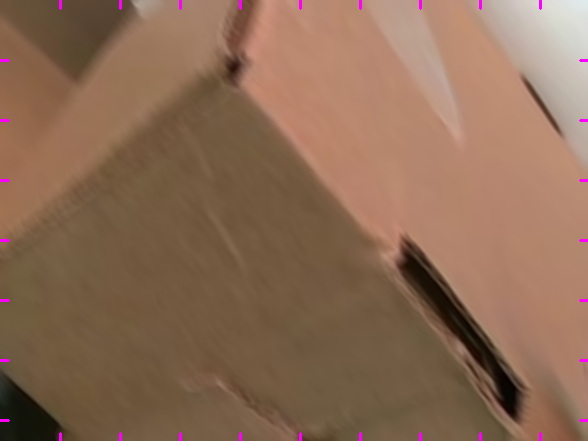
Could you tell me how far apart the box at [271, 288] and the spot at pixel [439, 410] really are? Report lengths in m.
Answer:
Roughly 0.029 m.
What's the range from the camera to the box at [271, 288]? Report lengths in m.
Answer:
Somewhere near 0.114 m.
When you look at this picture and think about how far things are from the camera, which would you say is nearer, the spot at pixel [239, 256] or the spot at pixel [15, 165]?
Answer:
The nearer one is the spot at pixel [239, 256].
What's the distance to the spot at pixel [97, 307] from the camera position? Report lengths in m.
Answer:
The camera is 0.117 m from the spot at pixel [97, 307].
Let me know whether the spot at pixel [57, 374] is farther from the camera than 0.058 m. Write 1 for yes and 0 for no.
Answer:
1
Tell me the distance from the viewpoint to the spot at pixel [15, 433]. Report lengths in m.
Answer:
About 0.127 m.
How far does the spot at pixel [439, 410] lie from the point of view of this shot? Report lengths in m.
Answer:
I'd say 0.122 m.
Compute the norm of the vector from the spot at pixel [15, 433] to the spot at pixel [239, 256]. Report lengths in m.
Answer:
The distance is about 0.044 m.
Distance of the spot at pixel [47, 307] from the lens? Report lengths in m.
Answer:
The spot at pixel [47, 307] sits about 0.118 m away.
